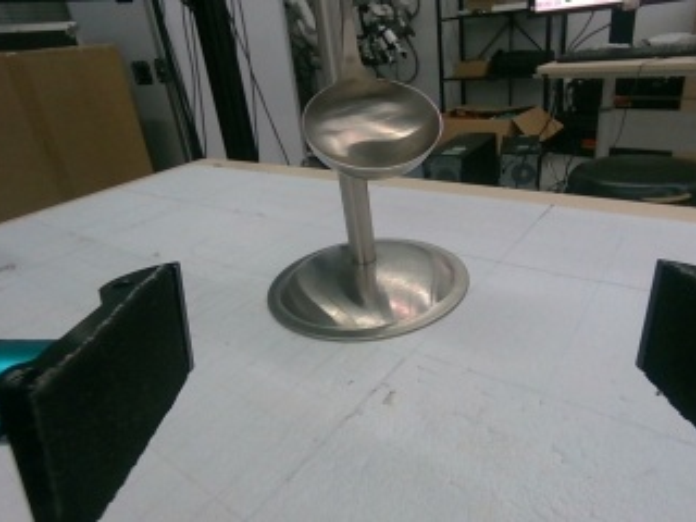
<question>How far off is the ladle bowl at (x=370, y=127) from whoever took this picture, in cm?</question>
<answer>roughly 23.4 centimetres</answer>
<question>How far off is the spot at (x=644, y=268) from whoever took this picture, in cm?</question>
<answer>roughly 30.2 centimetres</answer>
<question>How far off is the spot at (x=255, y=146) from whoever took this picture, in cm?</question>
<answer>roughly 166.6 centimetres</answer>
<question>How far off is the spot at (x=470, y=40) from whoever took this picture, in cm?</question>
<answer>roughly 331.3 centimetres</answer>
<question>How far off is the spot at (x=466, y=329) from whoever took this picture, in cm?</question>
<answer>roughly 27.4 centimetres</answer>
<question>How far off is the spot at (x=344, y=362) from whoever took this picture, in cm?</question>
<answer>roughly 26.3 centimetres</answer>
